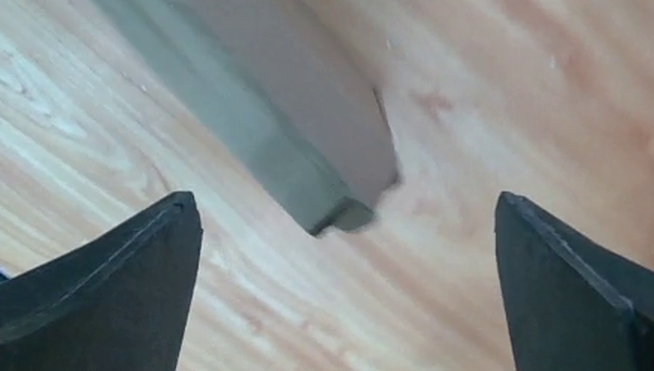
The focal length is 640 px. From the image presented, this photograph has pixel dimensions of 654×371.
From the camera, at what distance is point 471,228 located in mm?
330

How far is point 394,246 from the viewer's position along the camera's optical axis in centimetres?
33.1

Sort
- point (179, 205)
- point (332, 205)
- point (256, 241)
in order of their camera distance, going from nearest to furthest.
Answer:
point (179, 205)
point (332, 205)
point (256, 241)

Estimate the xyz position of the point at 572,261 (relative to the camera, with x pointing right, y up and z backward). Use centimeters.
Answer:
(3.8, -1.2, -9.9)

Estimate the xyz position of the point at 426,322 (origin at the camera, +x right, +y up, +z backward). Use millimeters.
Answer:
(53, -71, -343)

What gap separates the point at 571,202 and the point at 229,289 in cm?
18.1

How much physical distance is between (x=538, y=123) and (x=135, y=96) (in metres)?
0.198

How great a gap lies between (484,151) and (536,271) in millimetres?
213

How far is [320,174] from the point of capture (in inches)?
7.06

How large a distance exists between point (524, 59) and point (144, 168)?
194mm

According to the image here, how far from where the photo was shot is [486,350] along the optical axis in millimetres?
349

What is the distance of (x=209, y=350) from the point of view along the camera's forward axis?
342 millimetres

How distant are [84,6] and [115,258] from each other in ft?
0.743

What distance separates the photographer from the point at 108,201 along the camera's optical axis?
0.319 metres

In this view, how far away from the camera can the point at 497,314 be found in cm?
34.4

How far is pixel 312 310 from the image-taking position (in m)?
0.339

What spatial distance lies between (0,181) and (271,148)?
197mm

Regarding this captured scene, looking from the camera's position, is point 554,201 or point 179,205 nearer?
point 179,205

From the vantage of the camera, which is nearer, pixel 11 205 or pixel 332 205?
pixel 332 205

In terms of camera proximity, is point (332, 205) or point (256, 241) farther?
point (256, 241)

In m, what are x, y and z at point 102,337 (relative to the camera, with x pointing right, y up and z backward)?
(-0.033, -0.022, -0.097)

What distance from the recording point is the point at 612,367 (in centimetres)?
8.2

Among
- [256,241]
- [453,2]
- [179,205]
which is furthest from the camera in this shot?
[256,241]
